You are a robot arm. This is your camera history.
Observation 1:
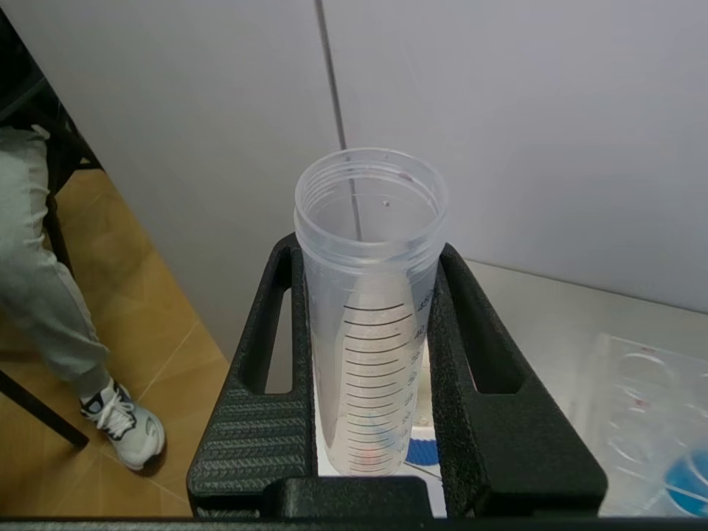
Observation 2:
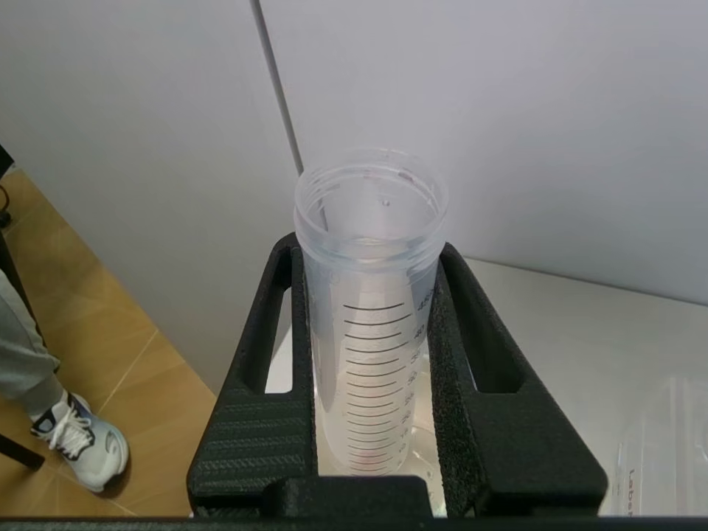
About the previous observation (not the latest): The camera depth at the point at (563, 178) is 35.6 cm.
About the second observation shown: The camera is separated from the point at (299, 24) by 25.4 cm.
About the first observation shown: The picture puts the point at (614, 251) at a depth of 38.4 cm.
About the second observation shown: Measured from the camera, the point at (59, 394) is 105.9 cm away.
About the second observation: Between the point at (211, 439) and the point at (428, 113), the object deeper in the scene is the point at (428, 113).
